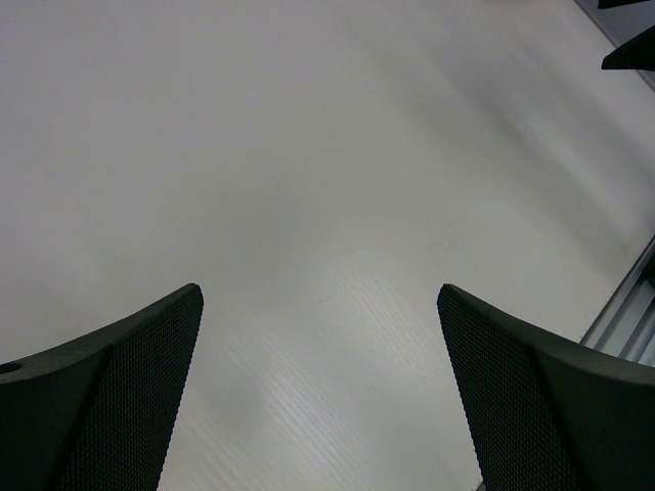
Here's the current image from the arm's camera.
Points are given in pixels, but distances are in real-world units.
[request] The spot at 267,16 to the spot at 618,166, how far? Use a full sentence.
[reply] A straight line from the spot at 267,16 to the spot at 618,166 would be 508 mm long.
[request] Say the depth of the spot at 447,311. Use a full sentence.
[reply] The distance between the lens and the spot at 447,311 is 150 mm.
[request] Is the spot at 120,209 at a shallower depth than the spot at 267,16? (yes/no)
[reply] Yes.
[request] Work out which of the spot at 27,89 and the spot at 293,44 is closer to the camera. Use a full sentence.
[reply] When the spot at 27,89 and the spot at 293,44 are compared by distance to the camera, the closer is the spot at 27,89.
